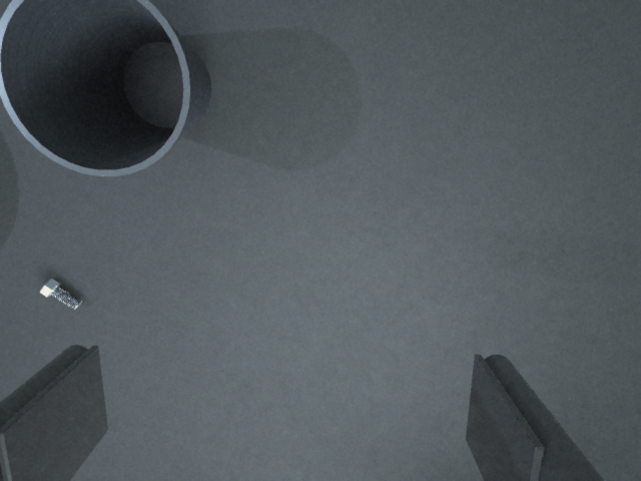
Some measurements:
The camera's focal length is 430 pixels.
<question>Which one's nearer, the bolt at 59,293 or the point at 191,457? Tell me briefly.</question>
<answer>The bolt at 59,293, by the look of it.</answer>
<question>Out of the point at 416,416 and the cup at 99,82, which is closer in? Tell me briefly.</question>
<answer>Closer: the cup at 99,82</answer>
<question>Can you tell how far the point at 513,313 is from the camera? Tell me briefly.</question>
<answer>I'd estimate 34.4 centimetres.</answer>
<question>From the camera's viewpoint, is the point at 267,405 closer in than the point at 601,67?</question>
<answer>no</answer>
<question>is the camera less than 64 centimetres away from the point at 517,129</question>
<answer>yes</answer>
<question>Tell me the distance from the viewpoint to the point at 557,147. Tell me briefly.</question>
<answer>The camera is 30.3 centimetres from the point at 557,147.</answer>
